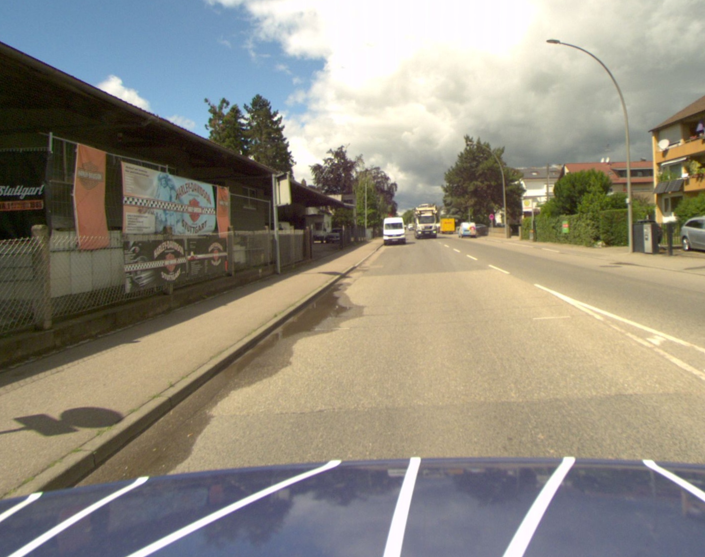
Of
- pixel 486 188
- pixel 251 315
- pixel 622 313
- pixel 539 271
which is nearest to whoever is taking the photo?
pixel 622 313

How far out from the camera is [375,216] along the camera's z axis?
63650 millimetres

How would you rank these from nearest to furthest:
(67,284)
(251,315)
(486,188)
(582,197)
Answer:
(67,284) → (251,315) → (582,197) → (486,188)

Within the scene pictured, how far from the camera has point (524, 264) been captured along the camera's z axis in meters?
17.2

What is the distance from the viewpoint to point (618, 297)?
9.20 meters

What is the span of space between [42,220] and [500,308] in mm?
7790

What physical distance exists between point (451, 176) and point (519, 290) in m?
46.2

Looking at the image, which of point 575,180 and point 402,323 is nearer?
point 402,323

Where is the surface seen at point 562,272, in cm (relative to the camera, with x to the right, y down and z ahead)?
(695, -17, 1410)

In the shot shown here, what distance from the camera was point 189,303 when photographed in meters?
9.81

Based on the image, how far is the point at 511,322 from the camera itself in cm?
748

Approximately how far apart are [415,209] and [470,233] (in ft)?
37.3

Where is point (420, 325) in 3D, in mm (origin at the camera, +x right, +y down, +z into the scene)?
(1231, 787, 7853)

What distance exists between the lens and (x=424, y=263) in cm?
1996

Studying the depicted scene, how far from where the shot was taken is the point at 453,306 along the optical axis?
930 centimetres

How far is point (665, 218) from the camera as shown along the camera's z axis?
35102mm

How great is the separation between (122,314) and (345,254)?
67.7 ft

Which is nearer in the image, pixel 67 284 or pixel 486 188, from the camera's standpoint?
pixel 67 284

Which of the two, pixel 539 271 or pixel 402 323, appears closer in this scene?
pixel 402 323

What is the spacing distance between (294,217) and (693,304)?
34586mm

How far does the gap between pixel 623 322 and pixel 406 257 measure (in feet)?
59.5

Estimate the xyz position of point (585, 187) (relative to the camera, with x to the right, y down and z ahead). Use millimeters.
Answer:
(14234, -5450, 25396)

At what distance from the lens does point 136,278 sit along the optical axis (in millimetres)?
7897
